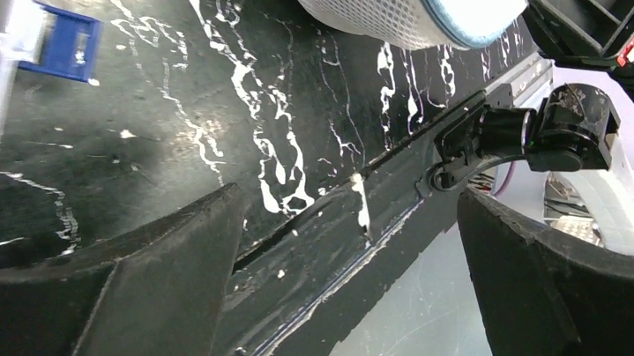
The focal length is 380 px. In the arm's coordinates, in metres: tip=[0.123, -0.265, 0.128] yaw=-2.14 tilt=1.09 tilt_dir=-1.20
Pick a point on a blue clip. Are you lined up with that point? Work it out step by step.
Blue clip: pixel (72, 40)
Where the gripper would land if lowered vertically: (207, 168)
Error right in the picture ~ -0.069 m
Error up in the picture ~ 0.060 m
Picture right, in the arm's axes = (cos(yaw), sin(yaw)) = (cos(-2.14), sin(-2.14)) = (-0.539, -0.842)
Picture up, in the arm's axes = (-sin(yaw), cos(yaw)) = (0.842, -0.539)
Move = error right * picture right + error up * picture up = -0.069 * (-0.539, -0.842) + 0.060 * (0.842, -0.539) = (0.088, 0.026) m
Goal = tip + move = (0.123, -0.265) + (0.088, 0.026) = (0.211, -0.239) m
Distance to move = sqrt(0.088**2 + 0.026**2) = 0.092 m
Lined up (within 0.02 m)? 0.092 >= 0.02, so no
